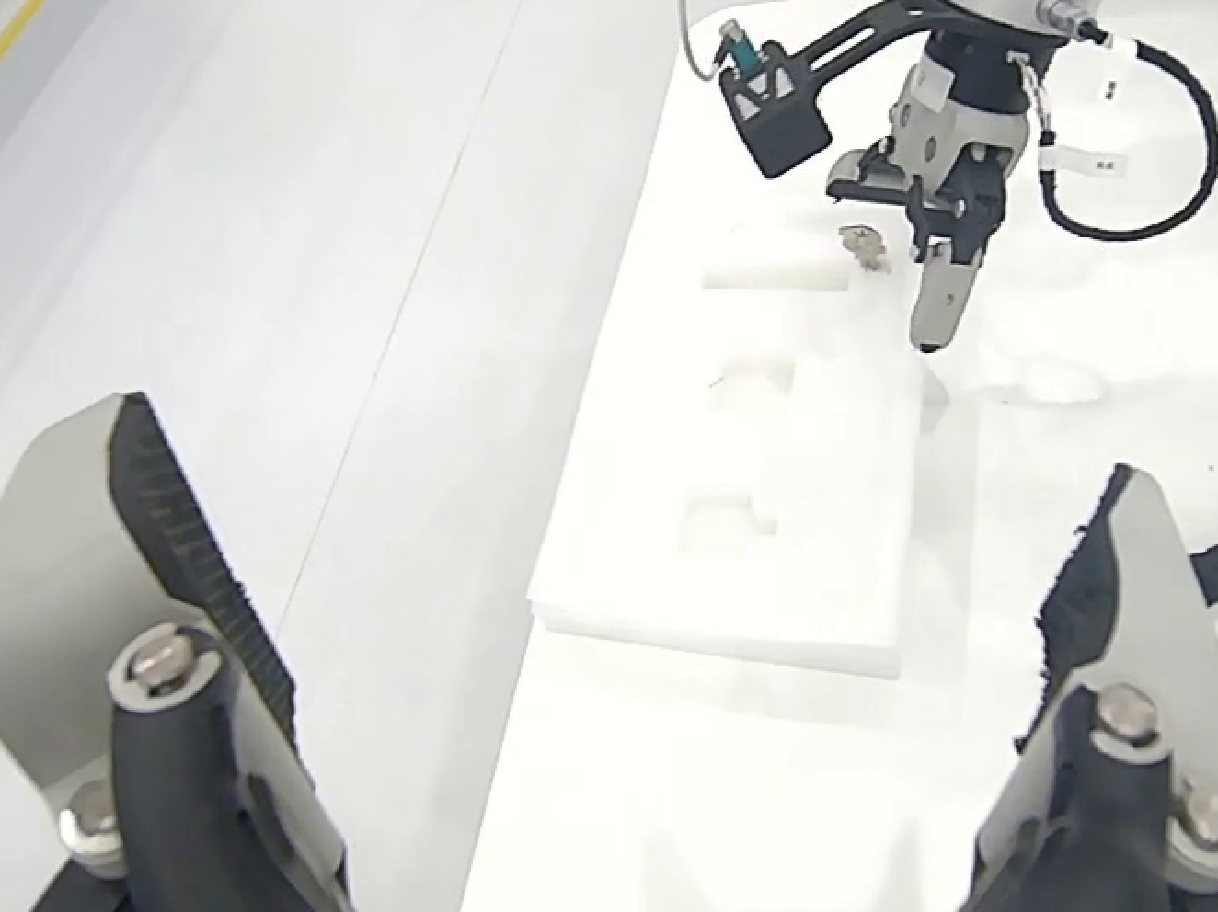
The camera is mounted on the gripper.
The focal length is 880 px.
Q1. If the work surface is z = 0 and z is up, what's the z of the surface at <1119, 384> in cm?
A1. 0.0 cm.

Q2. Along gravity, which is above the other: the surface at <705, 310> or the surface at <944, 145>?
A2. The surface at <944, 145>.

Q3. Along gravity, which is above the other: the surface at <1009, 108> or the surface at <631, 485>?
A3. The surface at <1009, 108>.

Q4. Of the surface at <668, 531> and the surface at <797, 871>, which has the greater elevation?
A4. The surface at <668, 531>.

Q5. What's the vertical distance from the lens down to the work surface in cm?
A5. 46.2 cm.

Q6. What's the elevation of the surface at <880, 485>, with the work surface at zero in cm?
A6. 3.2 cm.

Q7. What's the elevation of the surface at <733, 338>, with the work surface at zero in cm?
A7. 2.5 cm.

